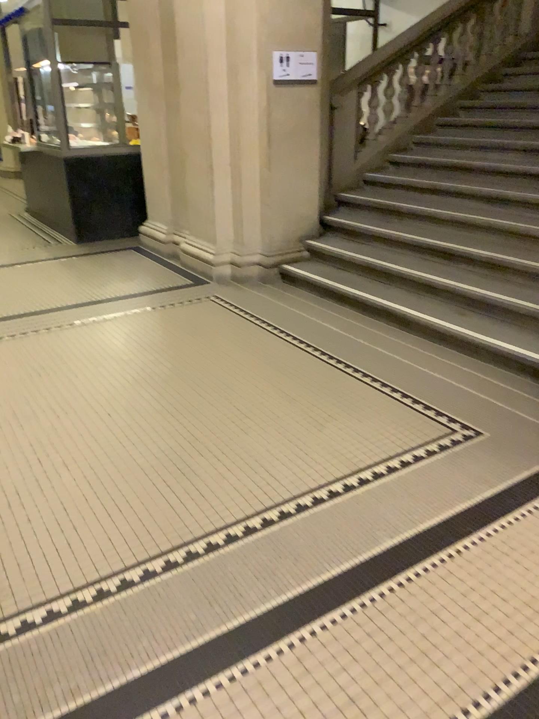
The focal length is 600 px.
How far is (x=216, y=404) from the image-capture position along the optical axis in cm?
317

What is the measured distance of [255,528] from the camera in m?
2.23

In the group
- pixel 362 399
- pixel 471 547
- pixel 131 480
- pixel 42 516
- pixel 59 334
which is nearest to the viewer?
pixel 471 547

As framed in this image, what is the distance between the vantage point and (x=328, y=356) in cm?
373

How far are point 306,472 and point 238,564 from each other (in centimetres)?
62

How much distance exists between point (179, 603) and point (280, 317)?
9.03 feet

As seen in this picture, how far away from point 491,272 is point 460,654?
3116mm

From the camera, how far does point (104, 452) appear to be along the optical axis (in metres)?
2.73

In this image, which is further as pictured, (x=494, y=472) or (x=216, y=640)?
(x=494, y=472)

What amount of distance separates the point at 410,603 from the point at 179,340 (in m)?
2.54

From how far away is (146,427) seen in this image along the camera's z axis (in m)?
2.95

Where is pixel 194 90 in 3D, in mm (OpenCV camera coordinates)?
(-620, -2174, 4965)

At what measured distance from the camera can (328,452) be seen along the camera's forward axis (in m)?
2.71

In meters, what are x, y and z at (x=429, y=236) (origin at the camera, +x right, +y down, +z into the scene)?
(1.25, -0.90, 4.63)

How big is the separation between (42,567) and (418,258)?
3592mm

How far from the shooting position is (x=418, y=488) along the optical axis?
2.44 meters

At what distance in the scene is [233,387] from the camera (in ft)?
11.0

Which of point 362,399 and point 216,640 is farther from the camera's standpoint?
point 362,399

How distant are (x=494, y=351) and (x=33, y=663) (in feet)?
9.63

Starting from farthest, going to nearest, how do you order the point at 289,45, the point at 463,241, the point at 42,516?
the point at 289,45 > the point at 463,241 > the point at 42,516

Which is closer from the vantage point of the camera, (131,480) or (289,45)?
(131,480)

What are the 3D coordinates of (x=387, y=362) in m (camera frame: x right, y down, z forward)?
(0.72, 0.06, 3.62)

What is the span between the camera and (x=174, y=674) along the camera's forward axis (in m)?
1.65
